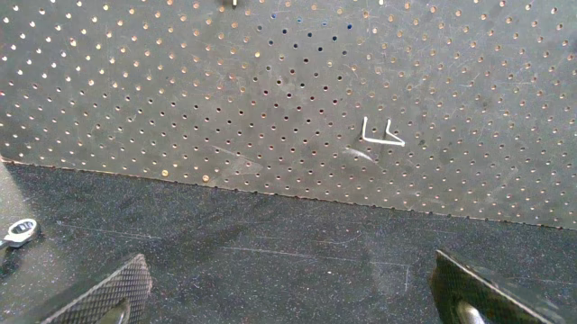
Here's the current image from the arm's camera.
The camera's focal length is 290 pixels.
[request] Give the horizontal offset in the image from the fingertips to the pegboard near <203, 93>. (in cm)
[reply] Looks like 10.4 centimeters to the left.
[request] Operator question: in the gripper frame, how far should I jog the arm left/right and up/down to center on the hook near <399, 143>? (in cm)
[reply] It's 12.0 centimeters to the right and 5.7 centimeters down.
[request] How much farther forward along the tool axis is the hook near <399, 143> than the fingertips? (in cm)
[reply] It's 24.9 centimeters.
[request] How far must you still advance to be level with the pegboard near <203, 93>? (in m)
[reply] Something like 0.248 meters.
